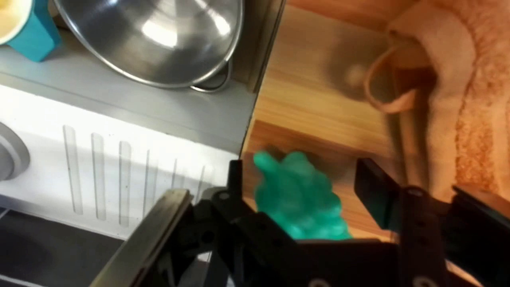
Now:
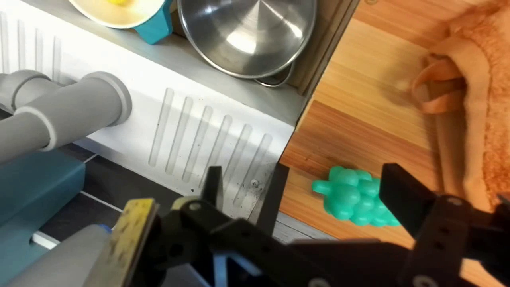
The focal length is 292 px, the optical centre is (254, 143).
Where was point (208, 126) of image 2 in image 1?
[131, 165]
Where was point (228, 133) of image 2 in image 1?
[158, 170]
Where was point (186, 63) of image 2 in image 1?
[88, 82]
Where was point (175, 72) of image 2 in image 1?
[66, 104]
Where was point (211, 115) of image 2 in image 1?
[130, 151]
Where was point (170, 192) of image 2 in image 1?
[109, 240]
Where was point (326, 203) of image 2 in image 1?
hidden
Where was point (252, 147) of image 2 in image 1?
[192, 182]
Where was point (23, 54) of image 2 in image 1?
out of view
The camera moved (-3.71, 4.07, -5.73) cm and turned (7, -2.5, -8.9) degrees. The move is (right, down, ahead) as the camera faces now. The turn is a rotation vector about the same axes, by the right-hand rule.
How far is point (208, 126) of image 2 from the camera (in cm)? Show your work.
In image 1: (131, 165)
Lens distortion: small
With the camera's turn undone = (131, 165) rotated by (-7, 2.5, 8.9) degrees = (140, 182)
Shift in x = 140 - 208 = -68 px
Pixels from centre = 140 - 254 = -114 px
Depth = (focal length * move right - pixels from centre * move ahead) / shift = (292 * (-3.71) - (-114) * (-5.73)) / (-68) = (-1083.32 - 653.22) / (-68) = -1736.54 / (-68) = 25.5 cm
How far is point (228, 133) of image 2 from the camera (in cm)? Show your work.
In image 1: (158, 170)
Lens distortion: small
With the camera's turn undone = (158, 170) rotated by (-7, 2.5, 8.9) degrees = (165, 191)
Shift in x = 165 - 228 = -63 px
Pixels from centre = 165 - 254 = -89 px
Depth = (focal length * move right - pixels from centre * move ahead) / shift = (292 * (-3.71) - (-89) * (-5.73)) / (-63) = (-1083.32 - 509.97) / (-63) = -1593.29 / (-63) = 25.3 cm
